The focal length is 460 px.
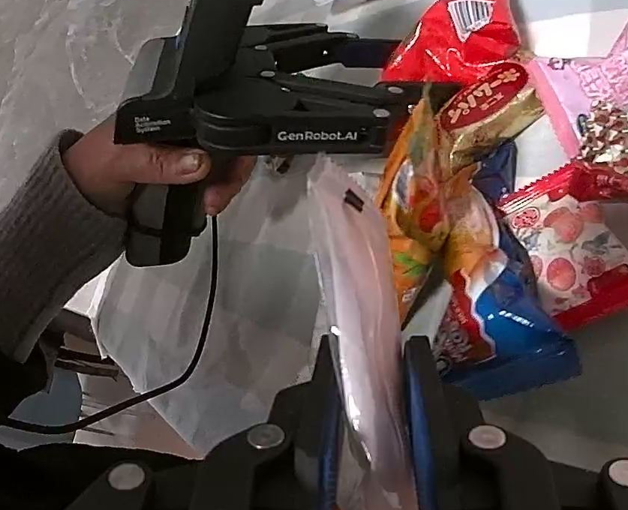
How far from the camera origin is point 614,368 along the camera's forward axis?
0.14m

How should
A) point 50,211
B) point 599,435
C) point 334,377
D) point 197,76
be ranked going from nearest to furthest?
point 334,377 → point 599,435 → point 197,76 → point 50,211

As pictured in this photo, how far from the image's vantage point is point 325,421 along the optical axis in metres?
0.08

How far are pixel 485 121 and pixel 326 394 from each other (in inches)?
6.93

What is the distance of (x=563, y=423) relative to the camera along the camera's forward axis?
153mm

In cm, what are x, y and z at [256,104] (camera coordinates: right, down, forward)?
(-2.8, -7.1, 20.7)

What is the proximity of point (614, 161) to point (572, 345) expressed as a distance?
0.246 ft

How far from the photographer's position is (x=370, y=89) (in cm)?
22.6

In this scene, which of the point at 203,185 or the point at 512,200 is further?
the point at 203,185

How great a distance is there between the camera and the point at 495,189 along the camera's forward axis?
205 mm

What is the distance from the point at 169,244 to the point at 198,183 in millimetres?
54

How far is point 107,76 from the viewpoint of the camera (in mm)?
609

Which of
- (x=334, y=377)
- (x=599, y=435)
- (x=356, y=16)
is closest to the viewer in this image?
(x=334, y=377)

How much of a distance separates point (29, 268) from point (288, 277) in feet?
0.65

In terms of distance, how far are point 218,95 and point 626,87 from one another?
19.9 cm

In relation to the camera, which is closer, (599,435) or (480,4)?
(599,435)

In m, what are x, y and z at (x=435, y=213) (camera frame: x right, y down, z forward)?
(0.055, -0.019, 0.201)

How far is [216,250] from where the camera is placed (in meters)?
0.42

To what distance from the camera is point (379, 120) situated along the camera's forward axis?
0.689 ft

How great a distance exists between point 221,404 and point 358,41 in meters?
0.30

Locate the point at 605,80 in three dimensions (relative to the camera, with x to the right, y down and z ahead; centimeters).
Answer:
(14.1, -8.4, 17.7)

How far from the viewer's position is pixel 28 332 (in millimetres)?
304
